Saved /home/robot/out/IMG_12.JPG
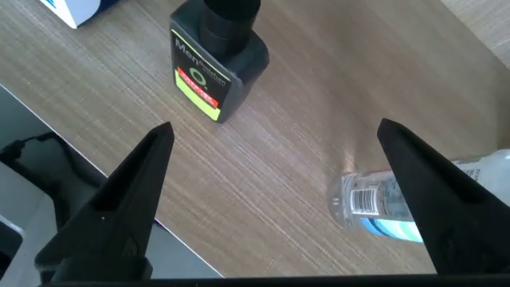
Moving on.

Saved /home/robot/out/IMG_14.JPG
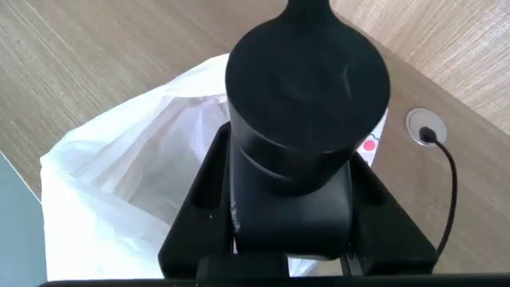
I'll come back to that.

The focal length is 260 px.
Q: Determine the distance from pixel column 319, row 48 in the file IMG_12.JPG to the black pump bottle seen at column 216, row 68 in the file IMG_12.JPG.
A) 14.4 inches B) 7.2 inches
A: B)
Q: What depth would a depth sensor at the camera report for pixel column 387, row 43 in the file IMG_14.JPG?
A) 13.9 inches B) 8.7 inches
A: A)
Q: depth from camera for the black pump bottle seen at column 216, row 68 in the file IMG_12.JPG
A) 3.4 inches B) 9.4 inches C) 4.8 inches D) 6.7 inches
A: D)
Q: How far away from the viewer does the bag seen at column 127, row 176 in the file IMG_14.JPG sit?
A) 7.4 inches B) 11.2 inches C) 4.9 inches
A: B)
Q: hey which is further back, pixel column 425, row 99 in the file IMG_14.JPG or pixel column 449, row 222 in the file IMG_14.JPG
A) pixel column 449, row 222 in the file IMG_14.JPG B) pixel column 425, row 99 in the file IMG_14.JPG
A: B)
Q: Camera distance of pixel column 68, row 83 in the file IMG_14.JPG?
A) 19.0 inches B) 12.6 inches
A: B)
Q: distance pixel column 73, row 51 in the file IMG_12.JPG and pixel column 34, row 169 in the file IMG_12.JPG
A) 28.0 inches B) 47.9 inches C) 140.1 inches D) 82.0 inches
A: A)
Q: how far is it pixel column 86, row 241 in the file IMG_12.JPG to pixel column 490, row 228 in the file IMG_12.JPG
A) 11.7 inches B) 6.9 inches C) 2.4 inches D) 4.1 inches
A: D)
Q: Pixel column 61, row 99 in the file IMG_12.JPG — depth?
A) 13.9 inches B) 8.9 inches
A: B)
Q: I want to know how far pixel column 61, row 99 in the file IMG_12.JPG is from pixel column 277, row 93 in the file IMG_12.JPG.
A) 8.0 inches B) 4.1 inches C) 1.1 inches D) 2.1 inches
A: A)
